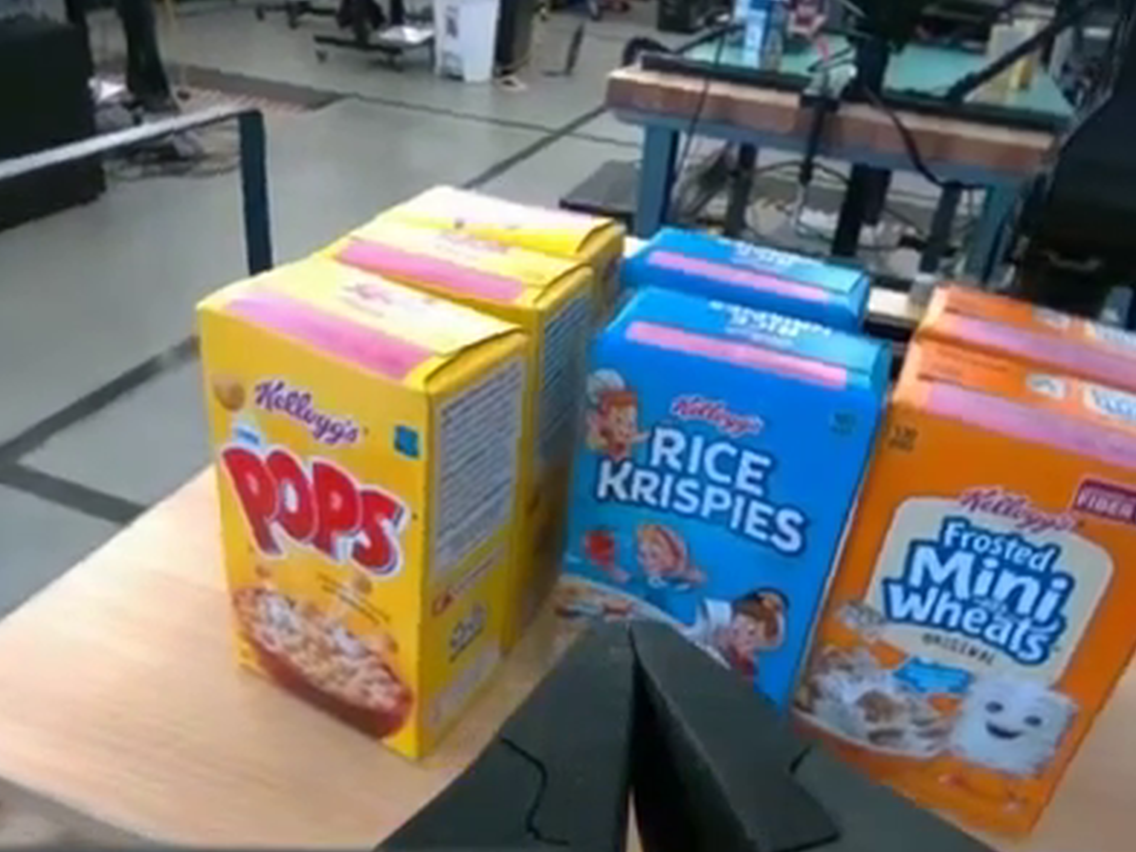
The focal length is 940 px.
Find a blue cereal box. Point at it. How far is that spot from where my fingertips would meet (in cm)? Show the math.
Where the fingertips would meet: at (638, 668), depth: about 11.0 cm
Blue cereal box: at (734, 395), depth: about 22.8 cm
Forward = object depth - fingertip depth = 22.8 - 11.0 = 11.8 cm
Right of the fingertips: about 3.4 cm
Down from the fingertips: about -4.5 cm
Total distance = sqrt(forward^2 + right^2 + down^2) = sqrt(11.8^2 + 3.4^2 + (-4.5)^2) = 13.1 cm
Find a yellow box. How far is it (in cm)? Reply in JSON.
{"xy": [528, 288], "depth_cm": 25.1}
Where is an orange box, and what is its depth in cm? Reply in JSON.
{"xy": [1044, 491], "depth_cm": 21.3}
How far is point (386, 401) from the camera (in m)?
0.21
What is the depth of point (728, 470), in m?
0.24
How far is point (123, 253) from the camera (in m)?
3.00
